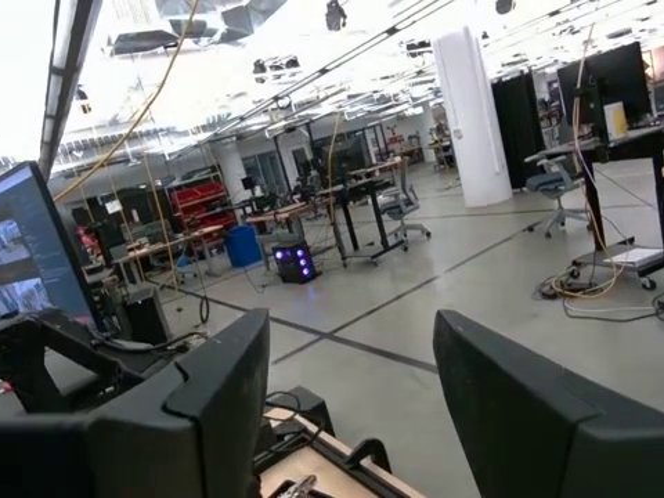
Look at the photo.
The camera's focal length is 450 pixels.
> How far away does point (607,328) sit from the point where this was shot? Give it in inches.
105.0
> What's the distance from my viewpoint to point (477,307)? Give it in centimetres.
336.7
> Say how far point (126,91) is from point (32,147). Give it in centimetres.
110.3
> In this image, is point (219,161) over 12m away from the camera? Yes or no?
No.
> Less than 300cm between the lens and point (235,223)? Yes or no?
No.
